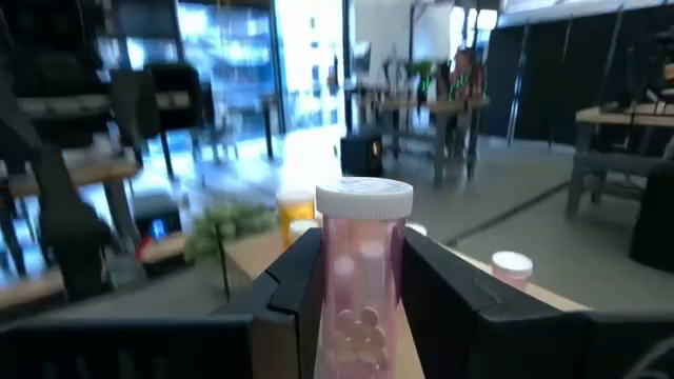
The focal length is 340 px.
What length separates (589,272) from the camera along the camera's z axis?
6.670ft

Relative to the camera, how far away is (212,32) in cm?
381.2

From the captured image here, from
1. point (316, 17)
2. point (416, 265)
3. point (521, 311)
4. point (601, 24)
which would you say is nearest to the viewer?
point (521, 311)

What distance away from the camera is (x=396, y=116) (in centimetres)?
361.9

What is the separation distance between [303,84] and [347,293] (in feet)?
14.796

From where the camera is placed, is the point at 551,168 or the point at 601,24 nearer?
the point at 601,24

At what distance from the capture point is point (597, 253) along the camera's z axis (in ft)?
7.265

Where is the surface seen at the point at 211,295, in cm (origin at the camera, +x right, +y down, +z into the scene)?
(-20.6, 18.0, 57.7)

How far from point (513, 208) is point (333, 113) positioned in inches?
100.62

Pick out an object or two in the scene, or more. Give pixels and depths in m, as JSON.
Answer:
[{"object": "pink medicine bottle", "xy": [361, 276], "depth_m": 0.093}]

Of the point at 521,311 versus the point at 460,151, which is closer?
the point at 521,311

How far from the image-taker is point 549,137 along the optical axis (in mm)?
3886

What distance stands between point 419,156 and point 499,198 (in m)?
1.191

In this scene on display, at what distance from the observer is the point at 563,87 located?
362.8 cm

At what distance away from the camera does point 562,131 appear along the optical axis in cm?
378.2

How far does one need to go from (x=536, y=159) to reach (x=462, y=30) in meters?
1.942

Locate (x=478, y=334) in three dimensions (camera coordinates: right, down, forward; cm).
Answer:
(2.6, 2.6, 6.1)

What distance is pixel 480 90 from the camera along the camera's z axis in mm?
3134
